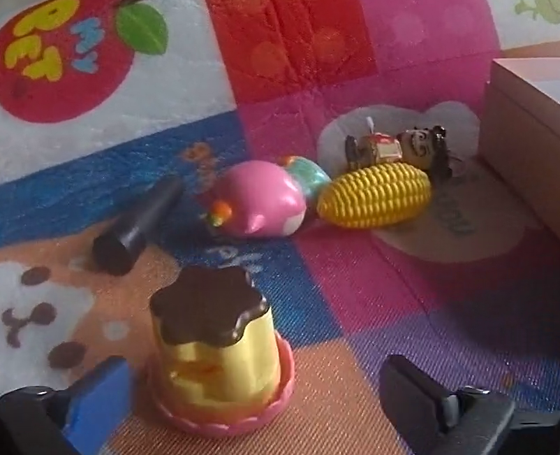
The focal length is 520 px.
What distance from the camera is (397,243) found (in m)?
0.264

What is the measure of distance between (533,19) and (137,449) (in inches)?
15.20

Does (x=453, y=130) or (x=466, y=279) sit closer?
(x=466, y=279)

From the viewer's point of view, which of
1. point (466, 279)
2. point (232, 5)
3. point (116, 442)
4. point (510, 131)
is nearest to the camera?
point (116, 442)

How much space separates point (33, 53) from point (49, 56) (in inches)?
0.60

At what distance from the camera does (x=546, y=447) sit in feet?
0.280

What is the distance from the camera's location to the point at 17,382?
193mm

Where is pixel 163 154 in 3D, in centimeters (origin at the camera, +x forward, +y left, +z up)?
(33.2, 7.5, 4.8)

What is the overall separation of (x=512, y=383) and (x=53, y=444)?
0.170m

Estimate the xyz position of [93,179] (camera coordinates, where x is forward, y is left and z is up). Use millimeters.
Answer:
(323, 120, 32)

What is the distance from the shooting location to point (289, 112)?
34.1cm

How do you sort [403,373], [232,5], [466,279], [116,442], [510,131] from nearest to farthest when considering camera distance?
[403,373]
[116,442]
[466,279]
[510,131]
[232,5]

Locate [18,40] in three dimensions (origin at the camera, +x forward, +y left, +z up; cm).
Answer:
(33.2, 19.0, 13.8)

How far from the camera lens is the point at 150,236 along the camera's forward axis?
0.265 m

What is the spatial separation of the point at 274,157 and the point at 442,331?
0.166 meters

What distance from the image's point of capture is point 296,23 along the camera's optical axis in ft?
1.081

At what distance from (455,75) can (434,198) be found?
0.352ft

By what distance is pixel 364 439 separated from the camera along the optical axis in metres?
0.170

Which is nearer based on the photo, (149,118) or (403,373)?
(403,373)

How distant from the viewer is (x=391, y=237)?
0.875 feet

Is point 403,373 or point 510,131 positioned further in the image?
point 510,131

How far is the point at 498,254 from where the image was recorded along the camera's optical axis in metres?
0.251

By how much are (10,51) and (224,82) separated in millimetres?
162
